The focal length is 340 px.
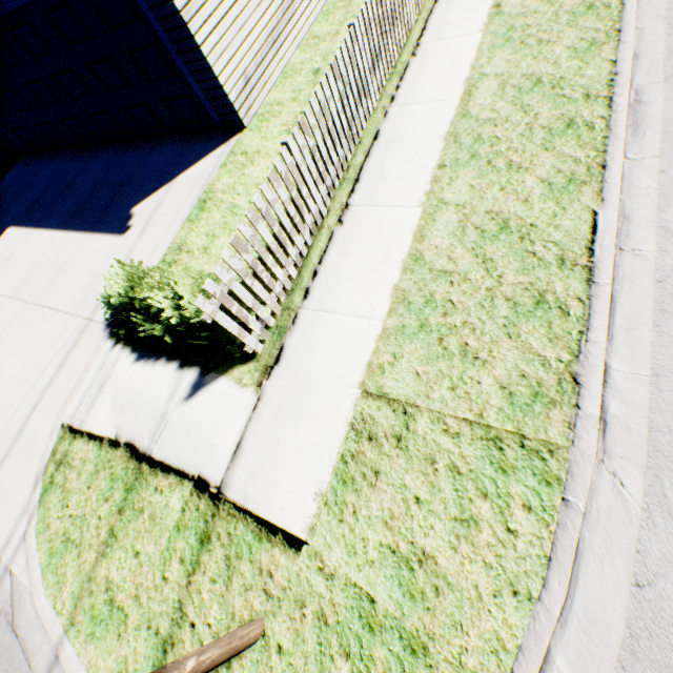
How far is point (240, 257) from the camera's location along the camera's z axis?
3.79 meters

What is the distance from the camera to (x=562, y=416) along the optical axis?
292cm

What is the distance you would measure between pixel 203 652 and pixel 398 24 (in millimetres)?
9014

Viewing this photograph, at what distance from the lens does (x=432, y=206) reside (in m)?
4.45

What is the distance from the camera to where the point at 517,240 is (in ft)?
12.5

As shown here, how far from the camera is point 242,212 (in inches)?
235

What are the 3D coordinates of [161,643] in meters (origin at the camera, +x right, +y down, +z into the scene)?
(-1.65, 2.89, 3.18)

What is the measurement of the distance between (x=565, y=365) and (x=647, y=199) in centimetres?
224

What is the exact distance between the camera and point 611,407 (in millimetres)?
2930

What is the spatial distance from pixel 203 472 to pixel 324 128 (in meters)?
4.75

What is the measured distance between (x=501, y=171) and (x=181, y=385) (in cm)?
503

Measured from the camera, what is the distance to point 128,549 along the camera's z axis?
3.71 metres

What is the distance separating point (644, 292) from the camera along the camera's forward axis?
3.25 meters

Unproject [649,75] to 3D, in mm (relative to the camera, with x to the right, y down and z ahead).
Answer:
(4071, -3400, 4379)

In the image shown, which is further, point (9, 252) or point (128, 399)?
point (9, 252)

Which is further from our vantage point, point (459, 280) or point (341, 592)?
point (459, 280)

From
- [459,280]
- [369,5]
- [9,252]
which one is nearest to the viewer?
[459,280]

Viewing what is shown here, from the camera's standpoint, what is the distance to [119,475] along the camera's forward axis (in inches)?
165

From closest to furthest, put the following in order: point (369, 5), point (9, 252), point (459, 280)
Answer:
point (459, 280) → point (369, 5) → point (9, 252)

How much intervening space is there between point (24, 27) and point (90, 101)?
1.49 meters

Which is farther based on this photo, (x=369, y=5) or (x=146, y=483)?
(x=369, y=5)

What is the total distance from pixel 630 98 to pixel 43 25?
10.5 metres

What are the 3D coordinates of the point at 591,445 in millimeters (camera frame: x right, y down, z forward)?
(2091, 893, 2760)
